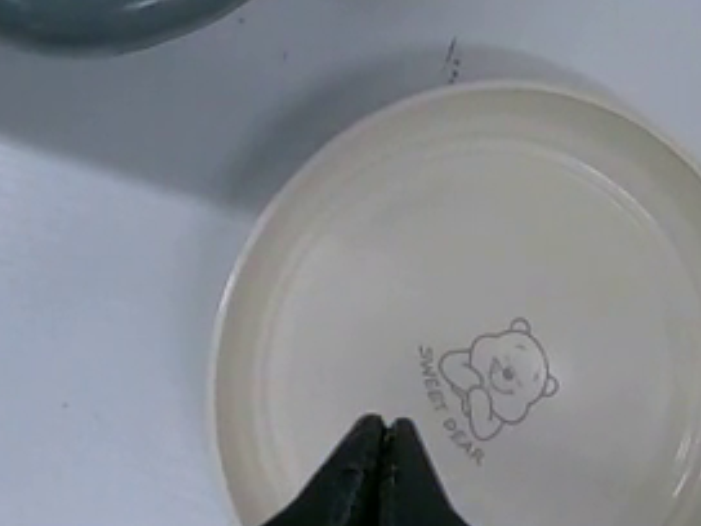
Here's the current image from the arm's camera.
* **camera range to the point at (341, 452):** 125mm.
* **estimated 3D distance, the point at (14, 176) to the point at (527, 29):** 176mm.
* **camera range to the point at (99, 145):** 320mm.
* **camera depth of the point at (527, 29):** 353mm.
